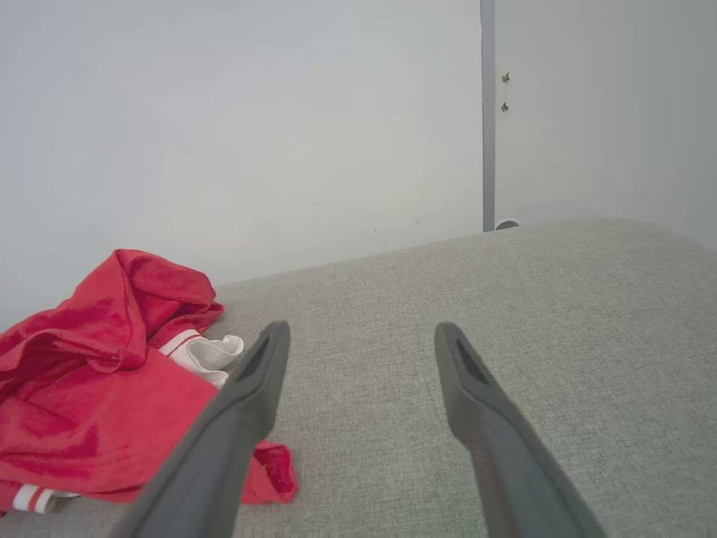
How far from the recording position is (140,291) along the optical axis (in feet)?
0.825

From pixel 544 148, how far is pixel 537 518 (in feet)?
2.019

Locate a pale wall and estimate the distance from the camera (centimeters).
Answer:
[178, 127], 46.6 centimeters

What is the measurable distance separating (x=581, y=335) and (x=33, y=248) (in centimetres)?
68.5

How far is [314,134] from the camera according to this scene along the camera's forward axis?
0.482 meters

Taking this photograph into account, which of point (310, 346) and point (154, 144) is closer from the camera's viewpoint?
point (310, 346)

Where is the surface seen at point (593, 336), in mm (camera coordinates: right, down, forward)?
(146, 42, 230)

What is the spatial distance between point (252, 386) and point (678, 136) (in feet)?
2.483

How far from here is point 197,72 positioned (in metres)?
0.437

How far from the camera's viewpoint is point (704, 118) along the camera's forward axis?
1.840 feet

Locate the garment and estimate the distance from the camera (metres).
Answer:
[52,403], 0.207 metres

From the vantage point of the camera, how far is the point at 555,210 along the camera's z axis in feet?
2.037

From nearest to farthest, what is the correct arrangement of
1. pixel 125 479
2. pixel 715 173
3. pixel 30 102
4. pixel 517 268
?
pixel 125 479, pixel 517 268, pixel 30 102, pixel 715 173

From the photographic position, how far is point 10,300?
56.5 centimetres

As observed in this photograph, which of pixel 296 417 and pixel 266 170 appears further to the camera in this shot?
pixel 266 170

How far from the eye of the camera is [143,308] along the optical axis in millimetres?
248

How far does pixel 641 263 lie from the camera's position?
29.3 centimetres

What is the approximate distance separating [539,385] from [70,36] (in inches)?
22.43

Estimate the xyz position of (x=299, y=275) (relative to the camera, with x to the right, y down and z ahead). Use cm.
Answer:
(-5.9, 0.7, 37.8)
